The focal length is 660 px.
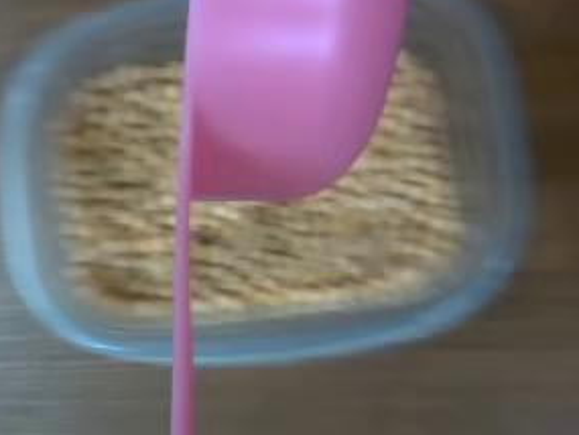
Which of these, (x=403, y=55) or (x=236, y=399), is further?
(x=236, y=399)

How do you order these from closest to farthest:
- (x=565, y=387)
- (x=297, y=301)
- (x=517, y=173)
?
(x=517, y=173) < (x=297, y=301) < (x=565, y=387)

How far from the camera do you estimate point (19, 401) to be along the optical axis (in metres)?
0.277

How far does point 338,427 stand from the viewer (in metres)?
0.269

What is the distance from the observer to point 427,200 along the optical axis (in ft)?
0.788

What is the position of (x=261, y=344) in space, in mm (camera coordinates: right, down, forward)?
(-9, 40, 207)

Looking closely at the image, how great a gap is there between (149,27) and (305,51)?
0.121 meters

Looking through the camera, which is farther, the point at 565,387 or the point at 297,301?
the point at 565,387

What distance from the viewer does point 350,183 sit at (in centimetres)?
24.9

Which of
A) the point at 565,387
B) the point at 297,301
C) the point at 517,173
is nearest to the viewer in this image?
the point at 517,173

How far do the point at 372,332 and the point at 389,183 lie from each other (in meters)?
0.063

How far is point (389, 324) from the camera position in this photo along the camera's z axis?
20.6 centimetres

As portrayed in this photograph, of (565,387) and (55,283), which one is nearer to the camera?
(55,283)

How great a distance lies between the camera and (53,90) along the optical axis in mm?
220

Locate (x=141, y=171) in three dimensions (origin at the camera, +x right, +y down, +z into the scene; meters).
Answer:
(-0.056, -0.017, 0.245)

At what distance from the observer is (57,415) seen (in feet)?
0.902

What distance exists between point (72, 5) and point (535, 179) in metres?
0.210

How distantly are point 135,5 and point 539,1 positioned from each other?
162 millimetres

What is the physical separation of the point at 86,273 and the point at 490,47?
5.77 inches

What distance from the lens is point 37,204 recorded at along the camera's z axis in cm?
21.5

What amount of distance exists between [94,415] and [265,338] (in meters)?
0.112

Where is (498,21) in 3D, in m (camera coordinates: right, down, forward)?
(0.081, -0.077, 0.281)

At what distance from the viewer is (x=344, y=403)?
0.887ft
